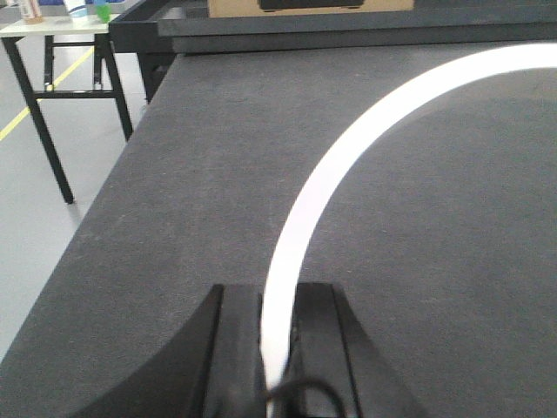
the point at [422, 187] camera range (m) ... 0.54
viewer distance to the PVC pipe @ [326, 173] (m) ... 0.11
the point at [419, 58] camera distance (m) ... 0.91
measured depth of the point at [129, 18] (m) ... 1.50
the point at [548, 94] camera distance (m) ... 0.12
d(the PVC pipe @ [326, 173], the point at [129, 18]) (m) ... 1.59
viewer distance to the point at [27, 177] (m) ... 2.08
